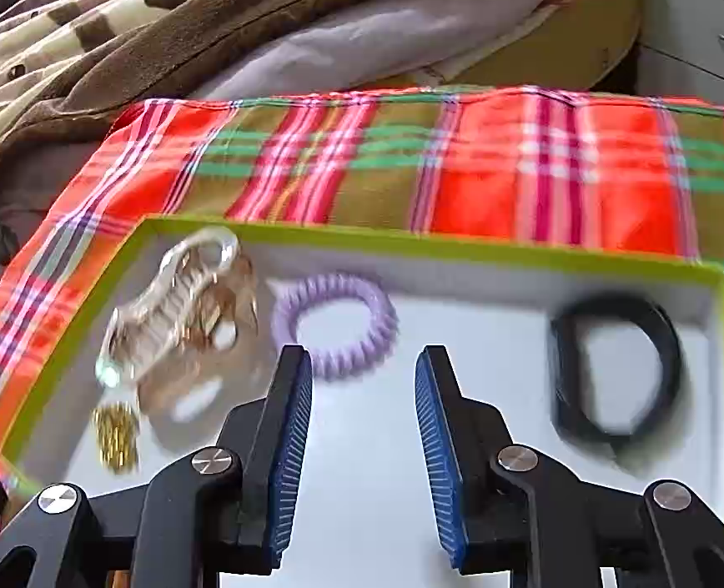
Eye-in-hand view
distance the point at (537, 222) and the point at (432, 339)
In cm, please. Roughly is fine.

Approximately 8 cm.

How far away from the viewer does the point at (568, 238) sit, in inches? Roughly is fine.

Roughly 9 in from the viewpoint.

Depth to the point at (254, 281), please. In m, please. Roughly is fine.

I'd say 0.24 m.

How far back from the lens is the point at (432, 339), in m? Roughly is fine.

That's 0.21 m.

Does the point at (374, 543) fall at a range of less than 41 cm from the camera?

Yes

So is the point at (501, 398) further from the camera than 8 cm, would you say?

Yes

